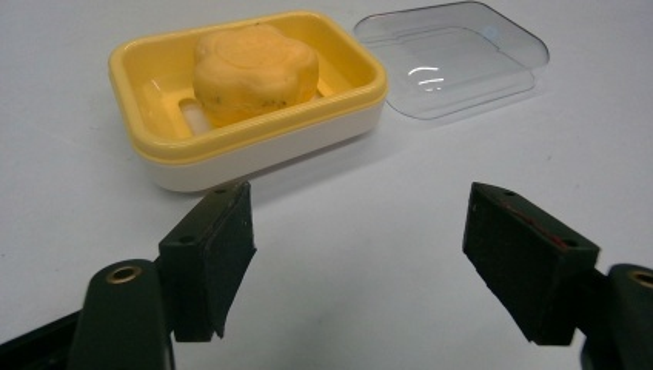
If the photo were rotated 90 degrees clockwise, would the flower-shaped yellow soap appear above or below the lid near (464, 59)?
Above.

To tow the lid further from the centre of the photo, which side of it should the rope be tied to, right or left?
Right.

